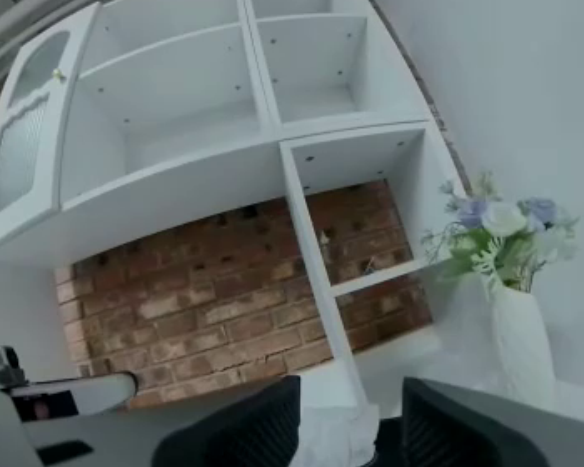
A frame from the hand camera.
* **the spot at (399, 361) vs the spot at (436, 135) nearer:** the spot at (436, 135)
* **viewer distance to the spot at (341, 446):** 7 in
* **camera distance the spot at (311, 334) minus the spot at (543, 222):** 17 in
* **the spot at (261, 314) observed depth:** 25 in
